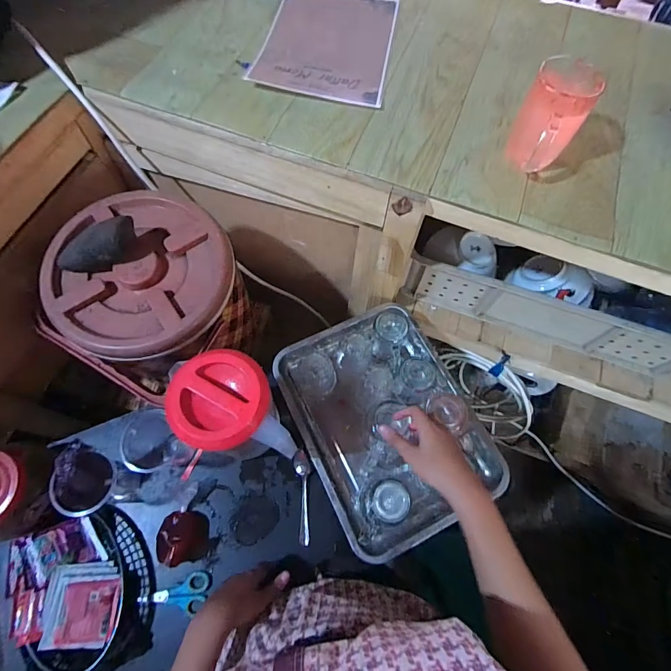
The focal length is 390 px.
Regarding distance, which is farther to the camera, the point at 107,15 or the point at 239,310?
the point at 107,15

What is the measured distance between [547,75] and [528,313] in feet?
1.663

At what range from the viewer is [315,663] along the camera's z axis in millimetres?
292

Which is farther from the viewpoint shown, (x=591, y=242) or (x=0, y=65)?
(x=0, y=65)

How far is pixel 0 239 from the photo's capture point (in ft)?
1.897

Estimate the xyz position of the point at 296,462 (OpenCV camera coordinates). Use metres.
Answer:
(-0.067, 0.217, 0.663)

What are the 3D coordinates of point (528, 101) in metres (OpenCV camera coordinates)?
(0.247, -0.300, 0.498)

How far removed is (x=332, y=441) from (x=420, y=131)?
0.523m

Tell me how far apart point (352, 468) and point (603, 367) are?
550mm

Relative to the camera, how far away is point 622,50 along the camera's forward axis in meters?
0.660

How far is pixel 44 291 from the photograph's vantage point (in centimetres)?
56.1

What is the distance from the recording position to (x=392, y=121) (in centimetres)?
59.2

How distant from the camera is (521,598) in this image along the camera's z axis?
15.03 inches

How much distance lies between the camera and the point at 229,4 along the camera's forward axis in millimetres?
705

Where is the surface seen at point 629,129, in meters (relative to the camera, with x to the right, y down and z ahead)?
(0.457, -0.319, 0.603)

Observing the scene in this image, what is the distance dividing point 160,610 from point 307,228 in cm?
66.1

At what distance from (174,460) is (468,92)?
77.2 cm

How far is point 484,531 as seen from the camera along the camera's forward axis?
1.330ft

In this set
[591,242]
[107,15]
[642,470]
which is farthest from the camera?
[642,470]

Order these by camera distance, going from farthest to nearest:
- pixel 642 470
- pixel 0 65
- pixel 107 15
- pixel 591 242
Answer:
pixel 642 470, pixel 107 15, pixel 0 65, pixel 591 242

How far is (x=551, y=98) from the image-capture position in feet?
1.532

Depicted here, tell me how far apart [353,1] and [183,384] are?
73.5 cm
